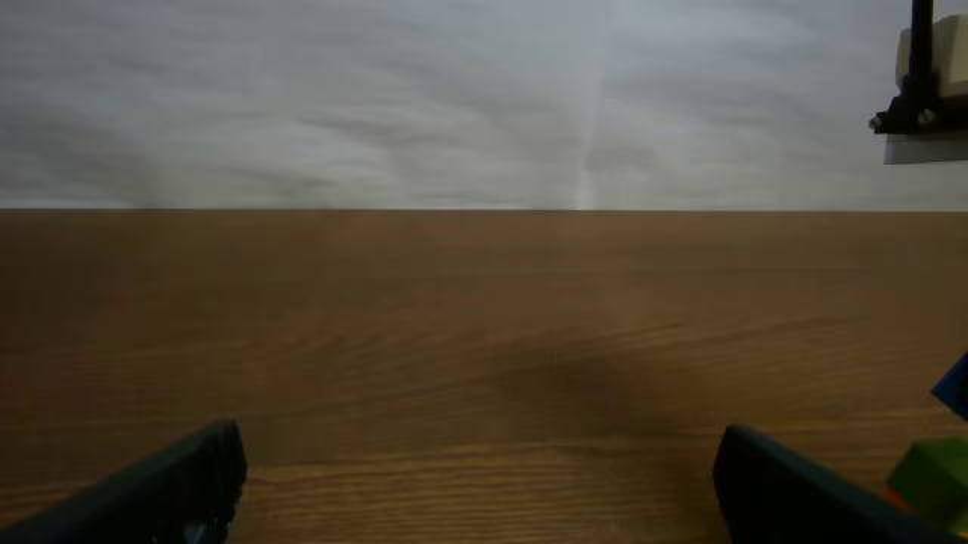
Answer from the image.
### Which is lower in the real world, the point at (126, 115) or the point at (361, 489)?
The point at (361, 489).

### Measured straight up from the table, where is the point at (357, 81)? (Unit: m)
0.16m.

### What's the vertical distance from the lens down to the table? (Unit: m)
0.26m.

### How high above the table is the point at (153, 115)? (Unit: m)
0.11m.

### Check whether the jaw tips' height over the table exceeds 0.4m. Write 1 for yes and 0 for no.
0.

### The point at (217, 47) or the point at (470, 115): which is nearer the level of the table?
The point at (470, 115).

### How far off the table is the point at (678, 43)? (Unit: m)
0.22m.

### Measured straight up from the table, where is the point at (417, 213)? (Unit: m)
0.00m.

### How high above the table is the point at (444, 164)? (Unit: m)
0.06m.

